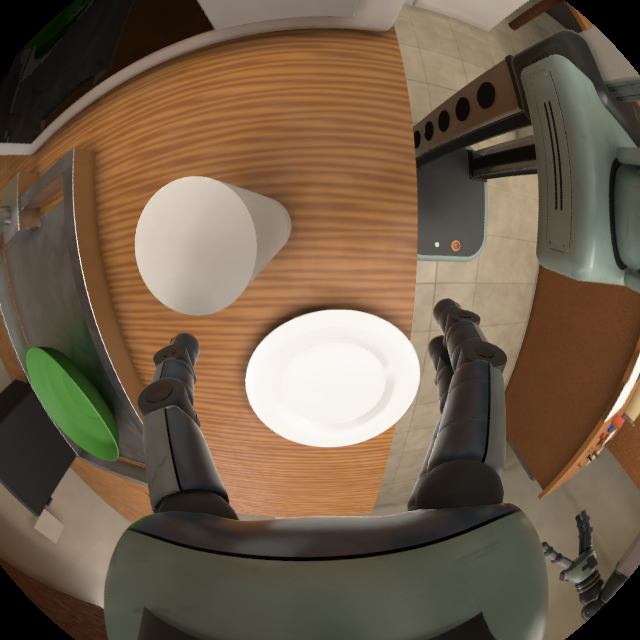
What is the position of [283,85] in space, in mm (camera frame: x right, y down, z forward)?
(-44, -282, 193)

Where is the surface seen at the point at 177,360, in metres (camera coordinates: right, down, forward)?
(-0.065, 0.018, 0.097)

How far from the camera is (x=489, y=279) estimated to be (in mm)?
1247

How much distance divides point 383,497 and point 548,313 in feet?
8.202

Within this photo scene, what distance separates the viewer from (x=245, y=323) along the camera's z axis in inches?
12.34

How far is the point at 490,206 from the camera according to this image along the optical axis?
1.069m

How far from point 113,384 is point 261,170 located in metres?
0.404

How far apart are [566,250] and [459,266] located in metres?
1.214

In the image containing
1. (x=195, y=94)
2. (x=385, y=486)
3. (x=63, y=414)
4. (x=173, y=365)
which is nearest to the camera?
(x=173, y=365)

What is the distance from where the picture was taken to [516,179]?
984mm

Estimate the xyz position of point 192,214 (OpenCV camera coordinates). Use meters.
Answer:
(-0.059, -0.049, 0.095)

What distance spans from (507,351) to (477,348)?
6.504ft

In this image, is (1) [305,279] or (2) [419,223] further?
(2) [419,223]

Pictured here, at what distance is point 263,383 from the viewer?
0.333 meters

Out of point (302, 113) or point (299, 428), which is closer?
point (302, 113)

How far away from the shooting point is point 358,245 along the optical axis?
0.278 m

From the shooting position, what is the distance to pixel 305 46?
0.165m

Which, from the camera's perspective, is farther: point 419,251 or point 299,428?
point 419,251

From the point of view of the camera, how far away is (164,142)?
0.689ft

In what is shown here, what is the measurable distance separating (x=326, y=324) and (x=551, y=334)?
179.2cm

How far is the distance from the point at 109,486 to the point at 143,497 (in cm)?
25.4

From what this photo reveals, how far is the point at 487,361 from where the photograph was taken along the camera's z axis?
64 millimetres

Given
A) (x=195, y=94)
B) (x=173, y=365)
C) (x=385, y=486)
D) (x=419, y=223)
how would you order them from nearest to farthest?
(x=173, y=365)
(x=195, y=94)
(x=419, y=223)
(x=385, y=486)
